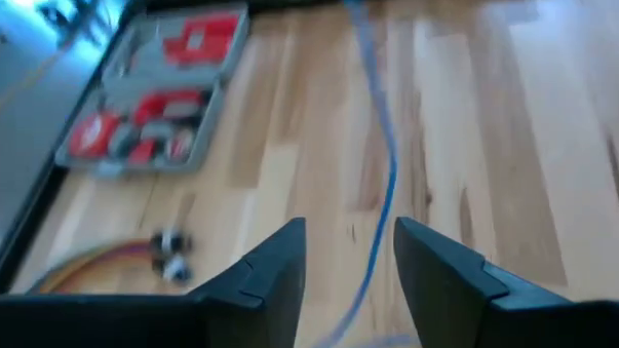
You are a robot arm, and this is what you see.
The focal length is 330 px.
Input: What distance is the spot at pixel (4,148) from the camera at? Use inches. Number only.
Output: 73.2
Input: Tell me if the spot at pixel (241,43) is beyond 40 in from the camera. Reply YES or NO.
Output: NO
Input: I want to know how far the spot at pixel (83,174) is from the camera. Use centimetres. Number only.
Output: 42.0
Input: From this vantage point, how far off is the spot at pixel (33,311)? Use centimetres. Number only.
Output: 3.5
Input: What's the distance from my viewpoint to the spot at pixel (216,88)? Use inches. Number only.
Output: 15.8
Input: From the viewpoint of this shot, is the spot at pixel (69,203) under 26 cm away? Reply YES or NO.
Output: NO
